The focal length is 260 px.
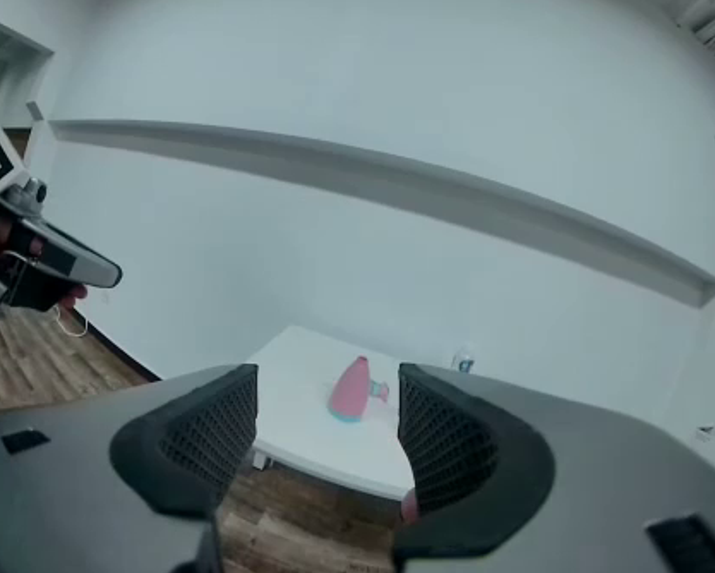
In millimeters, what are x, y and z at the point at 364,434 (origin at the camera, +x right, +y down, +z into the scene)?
(19, 325, 555)

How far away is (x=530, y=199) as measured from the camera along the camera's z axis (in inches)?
33.79

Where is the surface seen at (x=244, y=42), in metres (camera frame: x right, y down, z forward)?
(-0.514, -1.130, 0.824)

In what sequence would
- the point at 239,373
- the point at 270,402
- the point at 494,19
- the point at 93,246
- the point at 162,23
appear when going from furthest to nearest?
the point at 93,246 → the point at 162,23 → the point at 494,19 → the point at 270,402 → the point at 239,373

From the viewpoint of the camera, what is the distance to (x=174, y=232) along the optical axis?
1.149 metres

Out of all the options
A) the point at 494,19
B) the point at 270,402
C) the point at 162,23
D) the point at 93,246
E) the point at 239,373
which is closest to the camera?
the point at 239,373

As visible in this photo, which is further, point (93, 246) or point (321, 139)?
point (93, 246)

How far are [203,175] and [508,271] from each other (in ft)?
4.764

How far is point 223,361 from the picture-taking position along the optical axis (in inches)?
47.10

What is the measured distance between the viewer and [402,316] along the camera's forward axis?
104.4cm

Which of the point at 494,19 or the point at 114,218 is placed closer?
the point at 494,19

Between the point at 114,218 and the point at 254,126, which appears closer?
the point at 254,126

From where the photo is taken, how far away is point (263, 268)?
1097 millimetres

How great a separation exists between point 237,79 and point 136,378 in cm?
176.8

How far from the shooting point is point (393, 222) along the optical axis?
1001 millimetres

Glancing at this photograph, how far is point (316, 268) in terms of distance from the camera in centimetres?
106.3

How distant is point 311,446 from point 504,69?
4.360 feet

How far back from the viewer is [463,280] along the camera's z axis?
3.278 feet

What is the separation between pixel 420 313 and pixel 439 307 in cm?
7.6

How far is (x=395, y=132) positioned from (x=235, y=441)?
964 mm

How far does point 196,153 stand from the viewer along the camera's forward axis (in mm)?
1077

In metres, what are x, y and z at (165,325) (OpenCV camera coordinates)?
(-1.039, 0.250, 1.233)

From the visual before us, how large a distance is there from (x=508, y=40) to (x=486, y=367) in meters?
1.343
